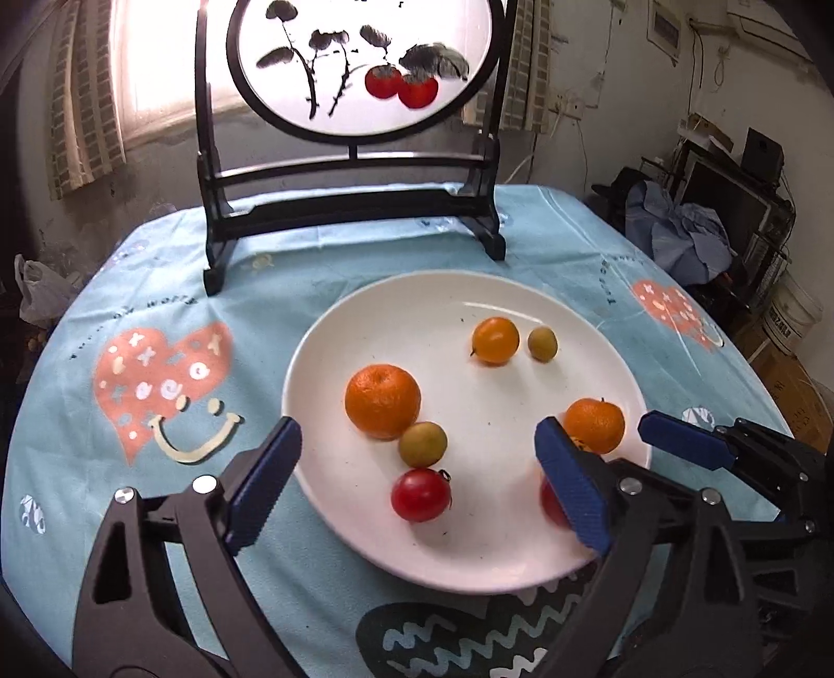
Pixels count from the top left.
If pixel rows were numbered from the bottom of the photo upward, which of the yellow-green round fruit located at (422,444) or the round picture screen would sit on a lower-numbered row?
The yellow-green round fruit.

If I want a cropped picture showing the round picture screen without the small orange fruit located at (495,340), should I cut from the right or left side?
Right.

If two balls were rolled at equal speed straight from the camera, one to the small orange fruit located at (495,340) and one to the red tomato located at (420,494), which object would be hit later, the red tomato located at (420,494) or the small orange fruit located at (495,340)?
The small orange fruit.

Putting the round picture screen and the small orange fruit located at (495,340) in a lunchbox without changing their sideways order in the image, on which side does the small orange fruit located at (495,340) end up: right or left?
Right.

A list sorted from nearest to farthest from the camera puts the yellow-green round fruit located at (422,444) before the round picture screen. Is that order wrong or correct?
Correct.

